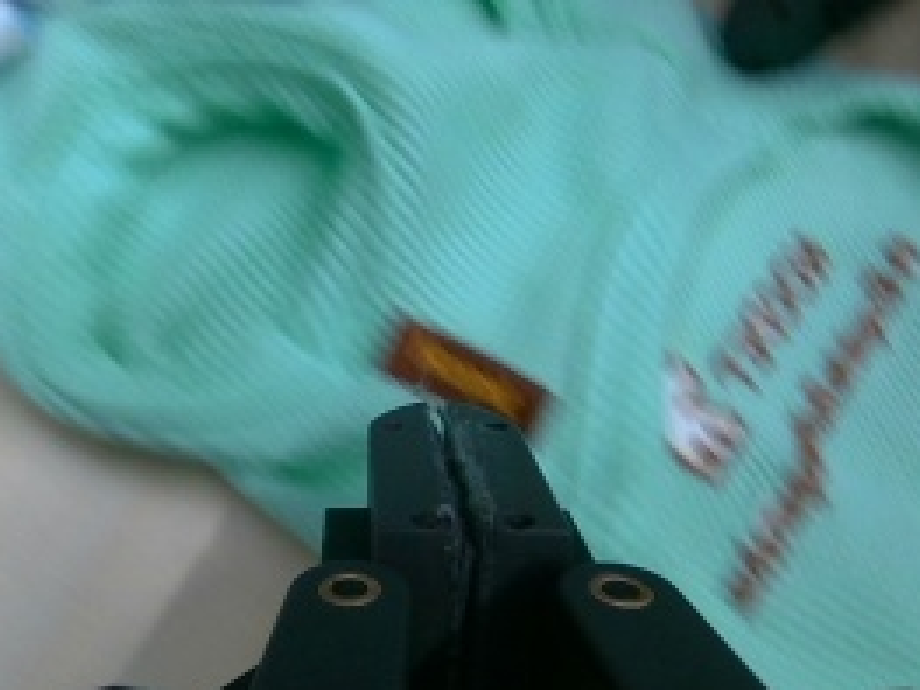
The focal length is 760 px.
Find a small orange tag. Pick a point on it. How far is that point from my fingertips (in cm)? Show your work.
Where the fingertips would meet: at (435, 471), depth ≈ 11.4 cm
Small orange tag: at (466, 373), depth ≈ 11.3 cm
Ahead = object depth - fingertip depth = 11.3 - 11.4 = -0.1 cm
Right of the fingertips ≈ 0.5 cm
Down from the fingertips ≈ -1.5 cm
Distance = sqrt(ahead^2 + right^2 + down^2) = sqrt((-0.1)^2 + 0.5^2 + (-1.5)^2) = 1.6 cm
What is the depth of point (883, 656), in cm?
11.0
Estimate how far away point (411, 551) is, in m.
0.08
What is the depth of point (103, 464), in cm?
12.8
